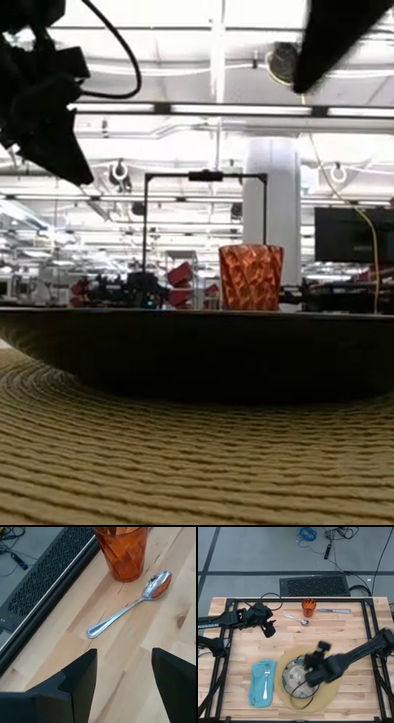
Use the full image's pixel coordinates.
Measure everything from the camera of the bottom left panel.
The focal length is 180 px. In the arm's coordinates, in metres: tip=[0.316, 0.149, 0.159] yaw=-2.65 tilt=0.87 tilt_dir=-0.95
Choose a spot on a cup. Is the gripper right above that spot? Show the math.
Cup: at (121, 551)
Spot straight below the gripper: (134, 696)
Error right in the picture: about -0.004 m
Error up in the picture: about 0.204 m
Picture right, in the arm's axes = (cos(yaw), sin(yaw)) = (cos(-2.65), sin(-2.65)) = (-0.882, -0.472)
Picture up, in the arm's axes = (-sin(yaw), cos(yaw)) = (0.472, -0.882)
Move = error right * picture right + error up * picture up = -0.004 * (-0.882, -0.472) + 0.204 * (0.472, -0.882) = (0.100, -0.178) m
Target = tip + move = (0.316, 0.149) + (0.100, -0.178) = (0.416, -0.029) m
Distance to move = sqrt(0.100^2 + (-0.178)^2) = 0.204 m
Lined up (within 0.02 m)? 0.204 >= 0.02, so no
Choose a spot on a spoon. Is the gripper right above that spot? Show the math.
Spoon: at (130, 608)
Spot straight below the gripper: (134, 696)
Error right in the picture: about 0.002 m
Error up in the picture: about 0.148 m
Picture right, in the arm's axes = (cos(yaw), sin(yaw)) = (cos(-2.65), sin(-2.65)) = (-0.882, -0.472)
Picture up, in the arm's axes = (-sin(yaw), cos(yaw)) = (0.472, -0.882)
Move = error right * picture right + error up * picture up = 0.002 * (-0.882, -0.472) + 0.148 * (0.472, -0.882) = (0.068, -0.131) m
Target = tip + move = (0.316, 0.149) + (0.068, -0.131) = (0.384, 0.018) m
Distance to move = sqrt(0.068^2 + (-0.131)^2) = 0.148 m
Lined up (within 0.02 m)? 0.148 >= 0.02, so no
